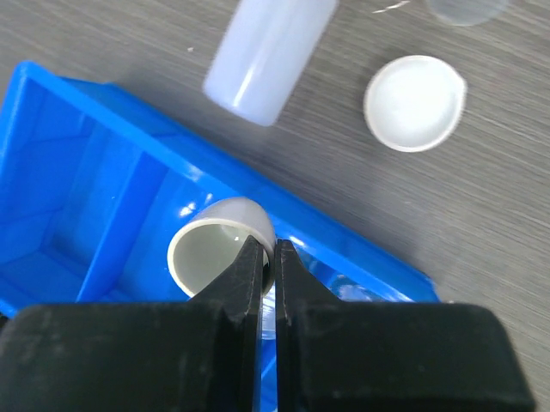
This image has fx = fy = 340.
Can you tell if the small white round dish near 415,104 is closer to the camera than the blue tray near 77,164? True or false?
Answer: True
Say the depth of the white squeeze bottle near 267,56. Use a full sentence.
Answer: Looking through the camera, the white squeeze bottle near 267,56 is about 0.22 m away.
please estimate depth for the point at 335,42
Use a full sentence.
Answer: In this image, the depth of the point at 335,42 is roughly 0.25 m.
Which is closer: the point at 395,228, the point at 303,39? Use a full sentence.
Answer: Checking the point at 395,228 against the point at 303,39, the one with less depth is the point at 303,39.
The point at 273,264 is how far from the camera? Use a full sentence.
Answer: The point at 273,264 appears at a camera distance of 0.11 m.
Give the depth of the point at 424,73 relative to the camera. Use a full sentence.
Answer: Looking through the camera, the point at 424,73 is about 0.23 m away.
